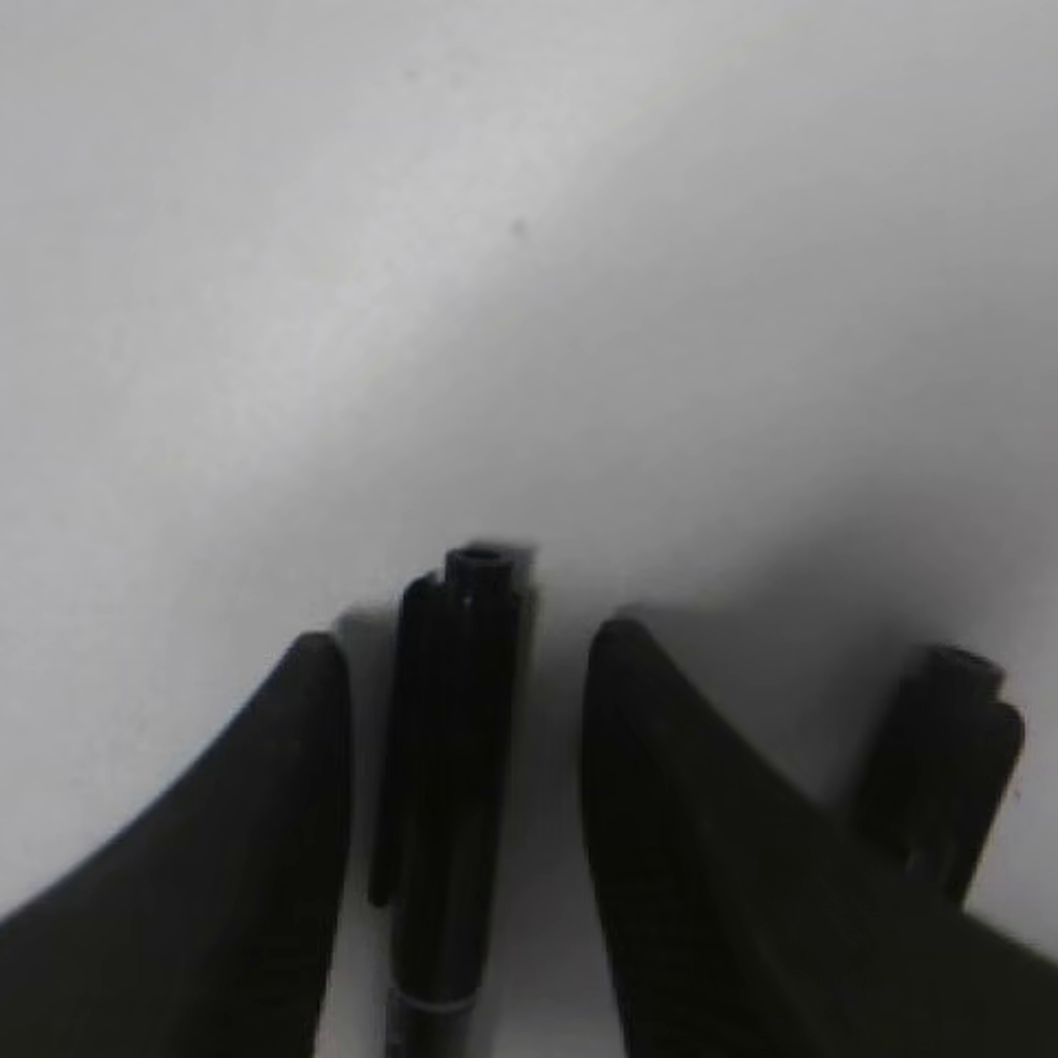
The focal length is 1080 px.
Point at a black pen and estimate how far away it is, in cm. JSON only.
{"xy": [459, 627], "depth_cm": 11.7}
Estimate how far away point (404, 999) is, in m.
0.123
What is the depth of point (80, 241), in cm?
12.2
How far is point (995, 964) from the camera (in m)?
0.063
